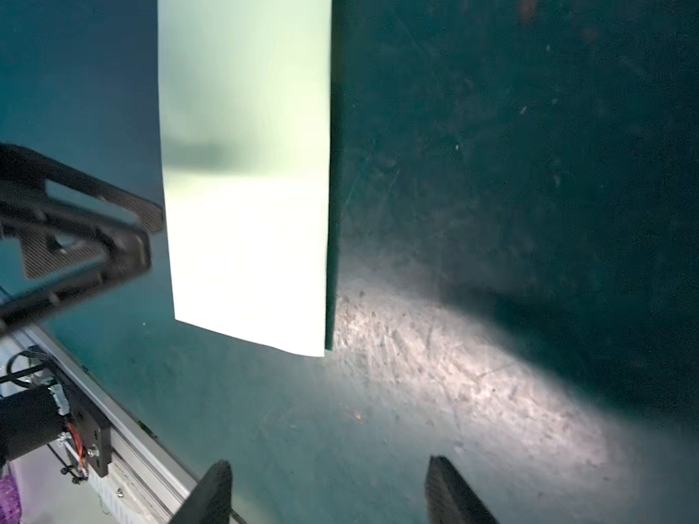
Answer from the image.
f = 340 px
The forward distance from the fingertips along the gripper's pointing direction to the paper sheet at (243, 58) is 14 cm.
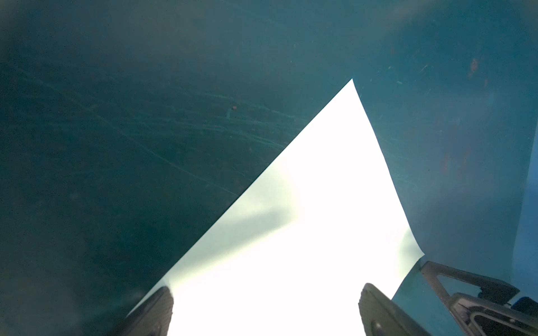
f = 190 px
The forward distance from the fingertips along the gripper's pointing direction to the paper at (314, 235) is 4 cm.
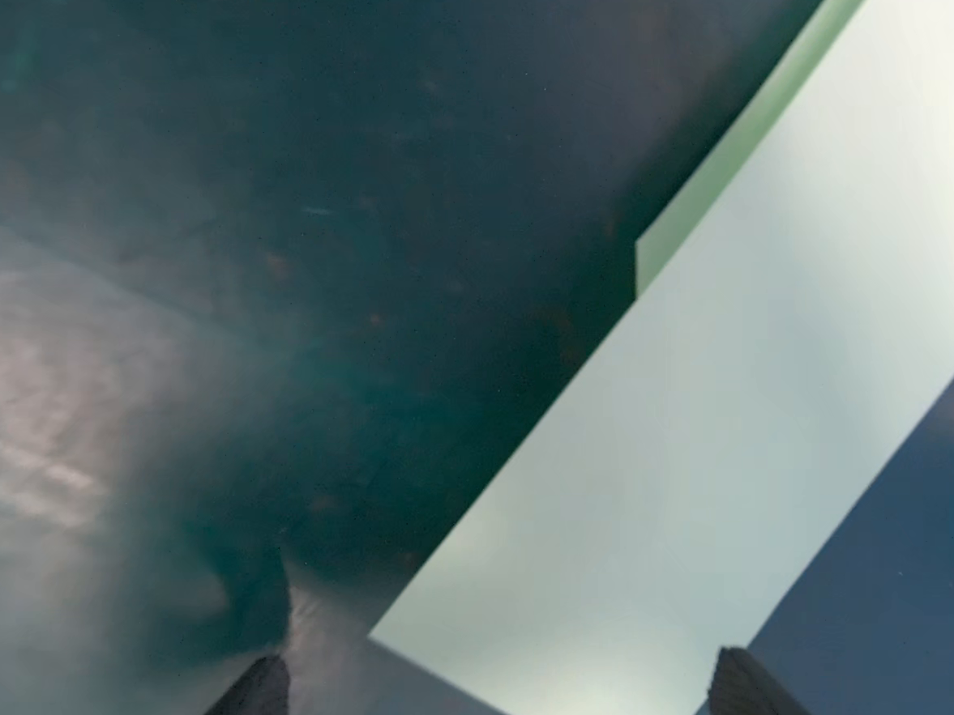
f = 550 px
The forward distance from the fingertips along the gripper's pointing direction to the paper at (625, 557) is 4 cm.
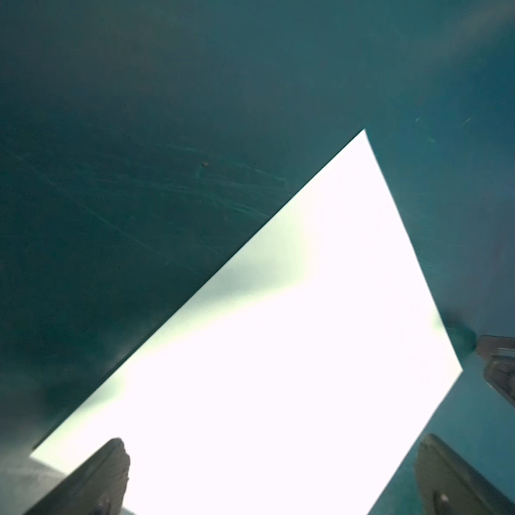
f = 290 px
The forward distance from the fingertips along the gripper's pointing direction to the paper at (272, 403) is 5 cm.
